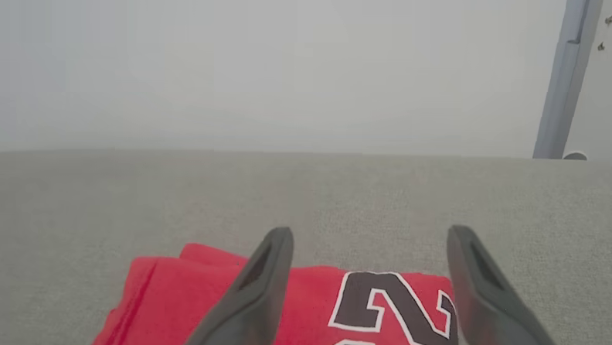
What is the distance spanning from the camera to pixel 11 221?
0.442 m

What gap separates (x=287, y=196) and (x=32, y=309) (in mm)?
221

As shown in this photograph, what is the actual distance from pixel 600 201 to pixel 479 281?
1.131 ft

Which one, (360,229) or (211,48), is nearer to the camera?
(360,229)

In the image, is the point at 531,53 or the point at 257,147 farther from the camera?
the point at 257,147

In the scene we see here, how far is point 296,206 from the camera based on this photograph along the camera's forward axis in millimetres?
373

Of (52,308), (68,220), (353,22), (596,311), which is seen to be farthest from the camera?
(353,22)

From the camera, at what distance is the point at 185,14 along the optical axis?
605 mm

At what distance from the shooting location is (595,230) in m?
0.290

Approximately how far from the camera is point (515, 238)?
0.968 ft

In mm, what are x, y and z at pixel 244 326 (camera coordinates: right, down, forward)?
(-12, 30, 77)

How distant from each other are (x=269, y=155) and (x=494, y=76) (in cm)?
35.9

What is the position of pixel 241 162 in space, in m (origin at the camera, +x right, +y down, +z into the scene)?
(-0.076, -0.013, 0.477)

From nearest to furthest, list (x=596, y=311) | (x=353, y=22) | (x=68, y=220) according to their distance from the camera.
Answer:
(x=596, y=311) → (x=68, y=220) → (x=353, y=22)

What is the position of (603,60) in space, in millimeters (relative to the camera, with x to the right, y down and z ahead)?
(439, -166, 500)

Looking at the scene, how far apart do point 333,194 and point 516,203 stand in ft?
0.579

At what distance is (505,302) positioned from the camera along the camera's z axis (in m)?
0.072

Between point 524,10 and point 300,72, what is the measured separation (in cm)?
34.1

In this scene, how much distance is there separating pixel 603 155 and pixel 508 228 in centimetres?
41.5

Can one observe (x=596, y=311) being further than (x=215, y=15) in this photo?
No

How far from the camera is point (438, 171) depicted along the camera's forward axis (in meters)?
0.399

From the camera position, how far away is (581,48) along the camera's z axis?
1.631 feet

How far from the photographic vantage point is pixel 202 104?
26.78 inches
